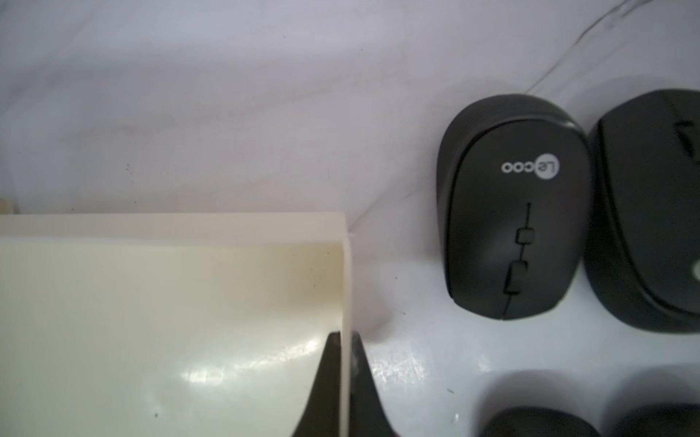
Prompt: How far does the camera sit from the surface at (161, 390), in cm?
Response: 14.8cm or so.

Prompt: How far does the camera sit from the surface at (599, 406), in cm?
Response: 12.6cm or so.

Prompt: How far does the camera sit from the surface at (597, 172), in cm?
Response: 10.6cm or so.

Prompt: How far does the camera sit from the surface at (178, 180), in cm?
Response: 15.3cm or so.

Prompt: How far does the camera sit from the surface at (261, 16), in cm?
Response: 14.0cm or so.

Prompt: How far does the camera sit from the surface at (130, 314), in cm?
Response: 14.3cm or so.

